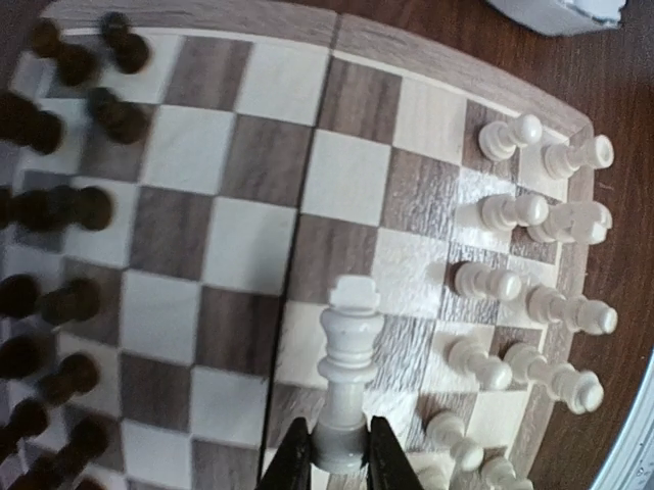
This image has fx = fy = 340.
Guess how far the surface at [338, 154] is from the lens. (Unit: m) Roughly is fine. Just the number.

0.12

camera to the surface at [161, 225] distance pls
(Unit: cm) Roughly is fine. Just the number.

11

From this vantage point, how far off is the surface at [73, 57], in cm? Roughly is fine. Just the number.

9

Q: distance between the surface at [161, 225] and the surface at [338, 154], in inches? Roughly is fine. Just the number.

3

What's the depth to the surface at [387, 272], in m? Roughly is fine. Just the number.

0.12

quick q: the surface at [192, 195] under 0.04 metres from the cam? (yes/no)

no

